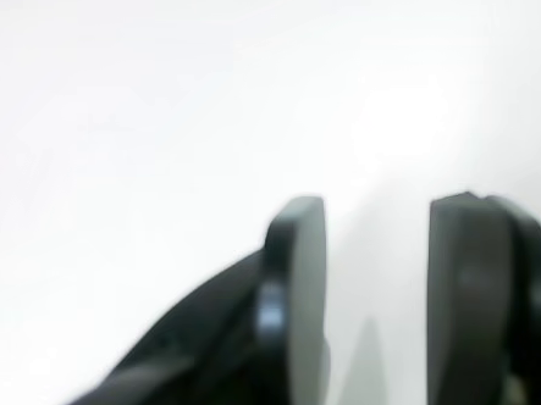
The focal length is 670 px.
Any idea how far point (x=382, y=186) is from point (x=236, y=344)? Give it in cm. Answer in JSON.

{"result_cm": 9.3}

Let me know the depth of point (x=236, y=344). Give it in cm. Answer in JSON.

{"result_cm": 8.9}

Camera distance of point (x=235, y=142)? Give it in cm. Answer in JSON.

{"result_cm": 17.4}

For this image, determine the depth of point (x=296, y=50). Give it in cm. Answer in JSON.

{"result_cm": 17.8}

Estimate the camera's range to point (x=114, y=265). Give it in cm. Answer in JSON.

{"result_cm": 17.1}

